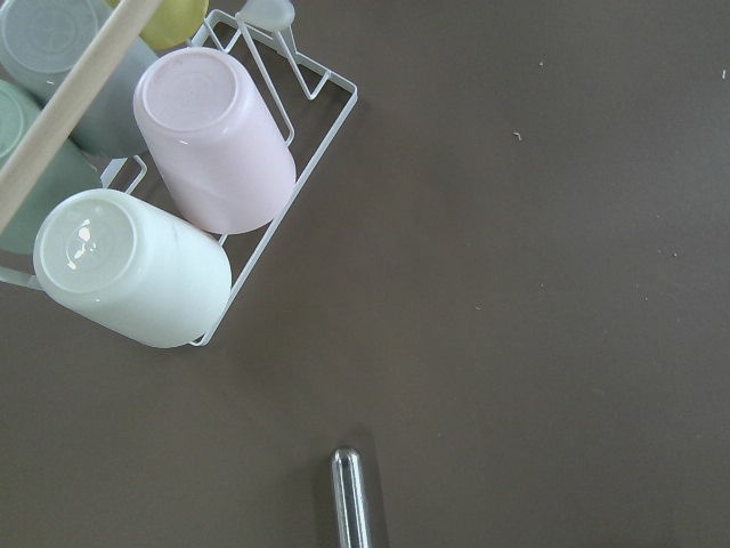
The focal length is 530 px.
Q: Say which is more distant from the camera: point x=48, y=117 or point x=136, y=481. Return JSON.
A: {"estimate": "point x=136, y=481"}
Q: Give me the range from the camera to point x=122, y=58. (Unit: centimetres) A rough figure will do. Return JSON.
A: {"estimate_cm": 25}
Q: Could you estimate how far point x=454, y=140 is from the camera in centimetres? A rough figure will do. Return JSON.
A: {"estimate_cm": 41}
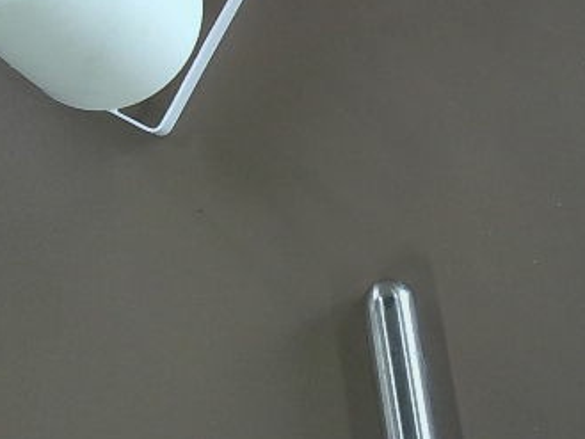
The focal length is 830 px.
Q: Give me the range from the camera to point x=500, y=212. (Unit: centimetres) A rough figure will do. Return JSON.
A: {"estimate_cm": 37}
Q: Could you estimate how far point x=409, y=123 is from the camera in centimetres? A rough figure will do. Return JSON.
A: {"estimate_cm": 38}
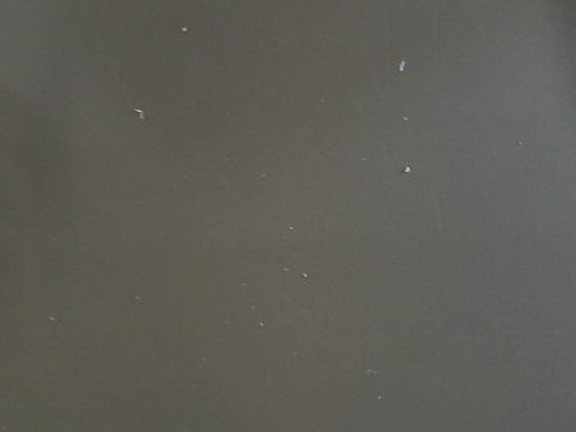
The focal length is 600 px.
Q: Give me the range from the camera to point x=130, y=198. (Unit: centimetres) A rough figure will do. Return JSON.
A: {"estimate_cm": 38}
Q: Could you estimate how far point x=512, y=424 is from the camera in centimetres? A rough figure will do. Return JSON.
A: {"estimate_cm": 38}
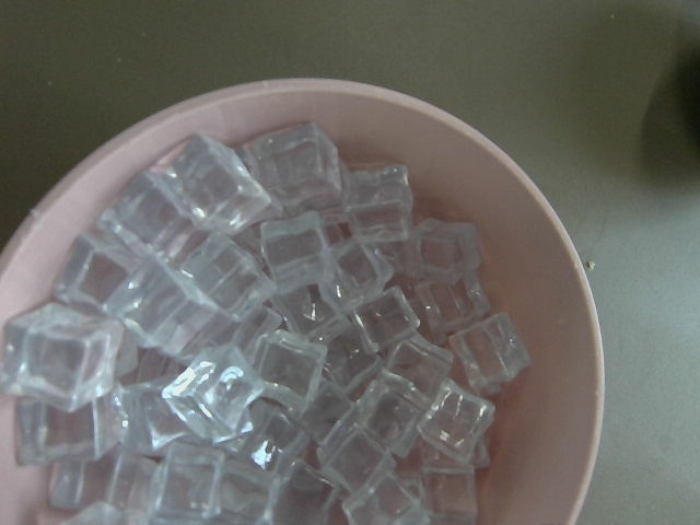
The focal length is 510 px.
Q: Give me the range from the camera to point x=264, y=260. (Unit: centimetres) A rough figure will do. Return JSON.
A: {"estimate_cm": 19}
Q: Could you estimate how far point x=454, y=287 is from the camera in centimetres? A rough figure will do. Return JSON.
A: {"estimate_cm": 21}
